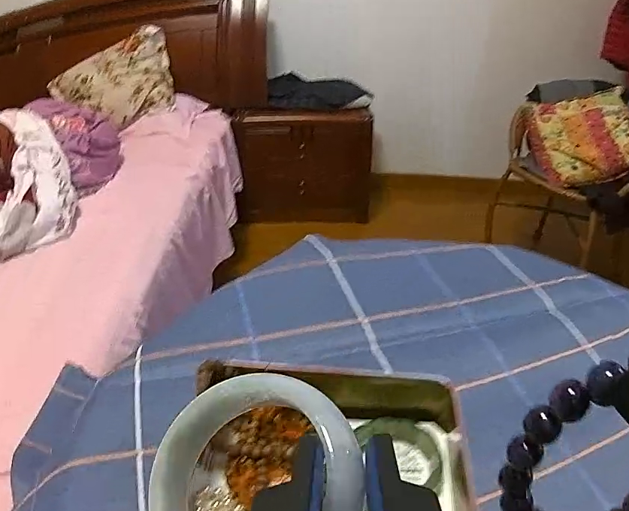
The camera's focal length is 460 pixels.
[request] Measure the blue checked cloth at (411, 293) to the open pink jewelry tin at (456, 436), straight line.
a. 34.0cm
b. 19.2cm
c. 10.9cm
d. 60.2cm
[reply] b
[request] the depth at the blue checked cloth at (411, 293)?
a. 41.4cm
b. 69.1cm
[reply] a
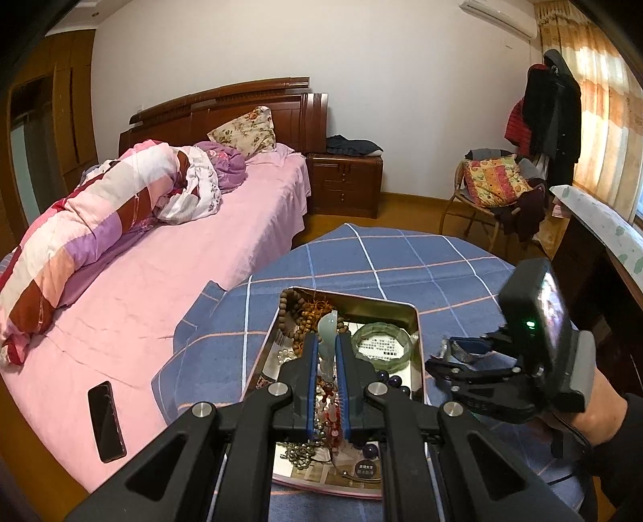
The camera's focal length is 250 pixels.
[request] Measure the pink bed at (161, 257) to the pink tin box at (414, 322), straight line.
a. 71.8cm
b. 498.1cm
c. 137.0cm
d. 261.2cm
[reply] a
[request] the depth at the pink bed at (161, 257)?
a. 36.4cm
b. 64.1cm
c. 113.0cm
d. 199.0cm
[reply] b
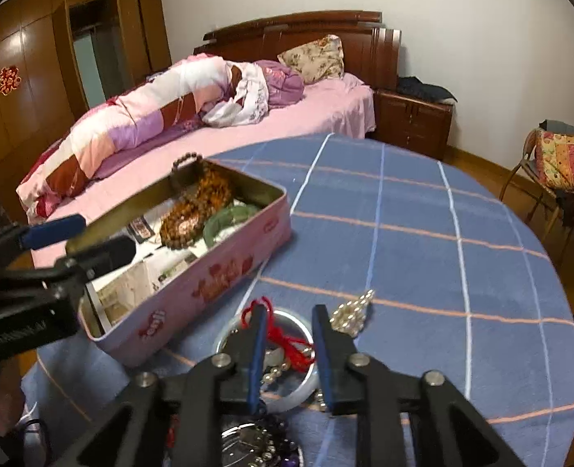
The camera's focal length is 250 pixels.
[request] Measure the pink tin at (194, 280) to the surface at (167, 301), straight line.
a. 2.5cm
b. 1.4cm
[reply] a
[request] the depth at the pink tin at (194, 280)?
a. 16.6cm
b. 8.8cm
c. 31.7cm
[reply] a
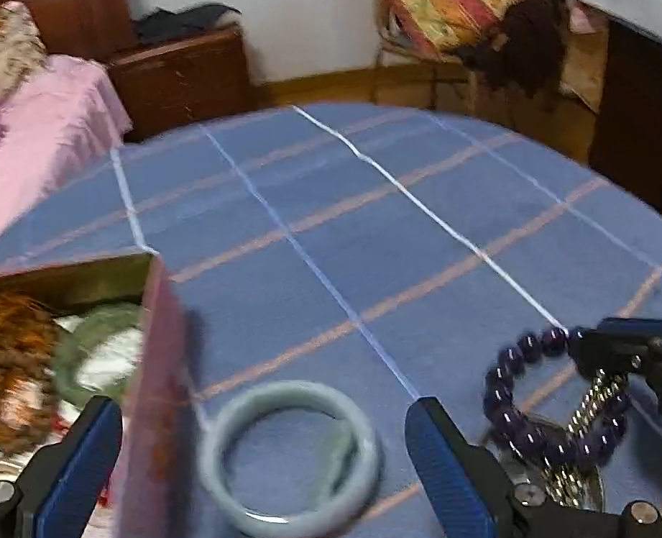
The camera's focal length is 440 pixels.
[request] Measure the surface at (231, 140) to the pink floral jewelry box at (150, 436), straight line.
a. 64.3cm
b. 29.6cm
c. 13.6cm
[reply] b
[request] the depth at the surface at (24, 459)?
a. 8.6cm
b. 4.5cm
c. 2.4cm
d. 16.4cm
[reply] d
